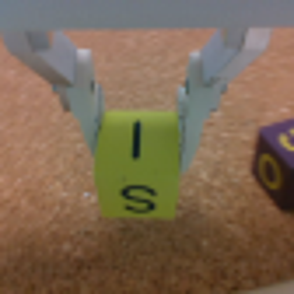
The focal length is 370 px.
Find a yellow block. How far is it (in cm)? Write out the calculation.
Position in the image: (138, 155)
Opposite edges: (96, 164), (176, 164)
Size in the image = 176 - 96 = 80 px
Real size ≈ 3.5 cm
Distance from the camera = focal length * real size / size in the image = 370 * 3.5 / 80 = 16.2 cm
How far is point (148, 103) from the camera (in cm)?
28.5
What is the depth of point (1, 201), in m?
0.225
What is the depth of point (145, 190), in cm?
17.1
